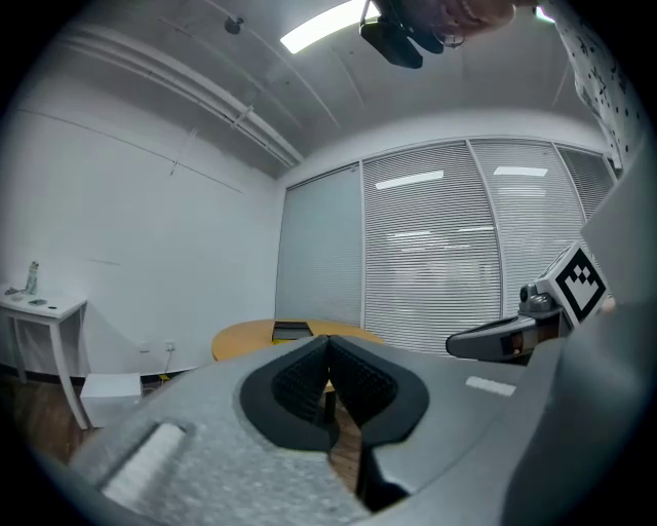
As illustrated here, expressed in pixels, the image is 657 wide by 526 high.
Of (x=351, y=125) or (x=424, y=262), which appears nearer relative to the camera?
(x=424, y=262)

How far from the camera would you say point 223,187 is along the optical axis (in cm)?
153.0

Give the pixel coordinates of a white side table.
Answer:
(41,307)

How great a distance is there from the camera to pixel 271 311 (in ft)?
5.93

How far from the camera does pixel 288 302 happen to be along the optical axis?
5.603ft

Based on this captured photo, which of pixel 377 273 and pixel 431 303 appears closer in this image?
pixel 431 303

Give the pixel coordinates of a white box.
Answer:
(111, 396)

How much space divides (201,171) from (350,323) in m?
2.23

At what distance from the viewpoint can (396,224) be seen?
1.24 m

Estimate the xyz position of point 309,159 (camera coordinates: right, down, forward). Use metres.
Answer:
(-0.274, -1.417, 1.944)

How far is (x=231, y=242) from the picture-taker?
162.5 centimetres

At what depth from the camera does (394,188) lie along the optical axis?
1.29 meters

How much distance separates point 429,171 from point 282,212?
1771 mm

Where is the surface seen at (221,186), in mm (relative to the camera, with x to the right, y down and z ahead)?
(-1267, -873, 1507)

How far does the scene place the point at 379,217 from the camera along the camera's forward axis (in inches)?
52.35

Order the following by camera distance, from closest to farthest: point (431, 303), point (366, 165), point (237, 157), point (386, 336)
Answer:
point (431, 303), point (386, 336), point (366, 165), point (237, 157)

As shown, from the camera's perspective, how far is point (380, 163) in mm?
1397

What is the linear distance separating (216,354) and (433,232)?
154.8 centimetres

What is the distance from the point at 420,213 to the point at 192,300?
2.24 meters
